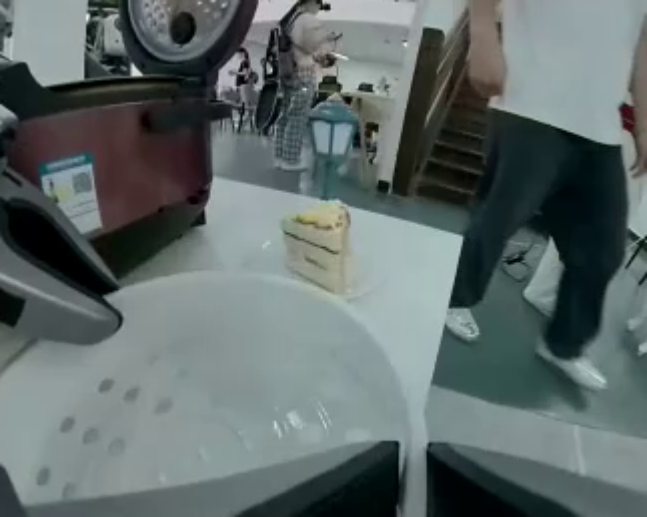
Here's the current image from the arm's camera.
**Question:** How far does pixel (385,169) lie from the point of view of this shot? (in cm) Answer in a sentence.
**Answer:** From the viewpoint of this photo, pixel (385,169) is 241.7 cm away.

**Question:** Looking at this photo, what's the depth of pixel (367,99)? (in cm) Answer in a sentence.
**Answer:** In camera coordinates, pixel (367,99) has a depth of 225.2 cm.

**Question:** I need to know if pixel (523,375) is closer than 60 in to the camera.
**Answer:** yes

